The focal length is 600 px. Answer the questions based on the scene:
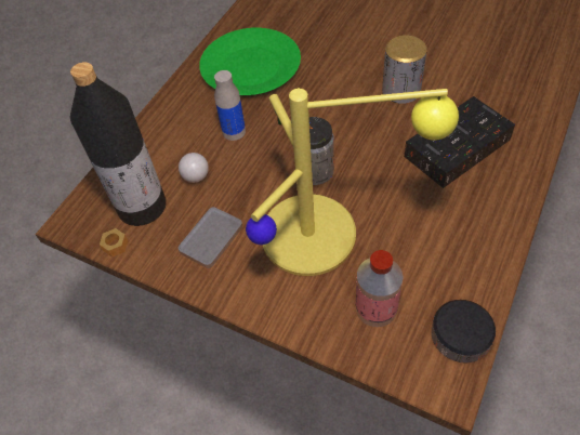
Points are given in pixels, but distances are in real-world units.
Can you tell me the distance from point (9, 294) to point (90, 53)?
1.155 m

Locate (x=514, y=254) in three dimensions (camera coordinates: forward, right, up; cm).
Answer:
(95.1, 35.1, -5.8)

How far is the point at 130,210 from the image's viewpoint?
99.2 cm

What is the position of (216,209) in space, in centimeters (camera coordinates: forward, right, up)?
(102.6, -12.5, 1.4)

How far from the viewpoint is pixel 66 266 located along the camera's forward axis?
75.52 inches

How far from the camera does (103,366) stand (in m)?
1.715

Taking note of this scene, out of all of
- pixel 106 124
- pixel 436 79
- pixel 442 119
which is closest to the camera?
pixel 442 119

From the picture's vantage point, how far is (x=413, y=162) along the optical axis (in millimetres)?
1064

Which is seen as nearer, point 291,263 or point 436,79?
point 291,263

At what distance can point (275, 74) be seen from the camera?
1224 millimetres

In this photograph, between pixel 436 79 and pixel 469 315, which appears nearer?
pixel 469 315

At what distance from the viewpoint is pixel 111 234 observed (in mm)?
1001

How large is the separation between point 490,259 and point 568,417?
852mm

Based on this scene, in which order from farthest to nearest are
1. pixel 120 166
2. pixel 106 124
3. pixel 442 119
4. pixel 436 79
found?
pixel 436 79 > pixel 120 166 > pixel 106 124 > pixel 442 119

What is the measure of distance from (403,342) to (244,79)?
63.1 cm

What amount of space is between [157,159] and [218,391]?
796 mm

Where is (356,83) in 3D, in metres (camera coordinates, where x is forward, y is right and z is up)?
(1.197, 0.133, 0.267)

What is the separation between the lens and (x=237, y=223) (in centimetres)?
101.6

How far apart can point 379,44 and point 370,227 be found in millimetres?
466

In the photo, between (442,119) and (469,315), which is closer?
(442,119)

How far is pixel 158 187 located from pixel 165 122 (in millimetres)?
213

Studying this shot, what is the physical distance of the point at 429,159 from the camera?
1.020m

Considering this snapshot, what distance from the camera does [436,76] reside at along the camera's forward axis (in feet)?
3.919
